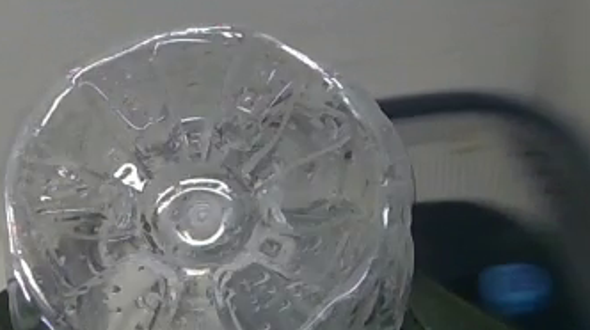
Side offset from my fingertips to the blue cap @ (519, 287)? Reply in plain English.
Best guess: 20.2 centimetres to the right.
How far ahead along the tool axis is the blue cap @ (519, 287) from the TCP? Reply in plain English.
Looks like 15.3 centimetres.
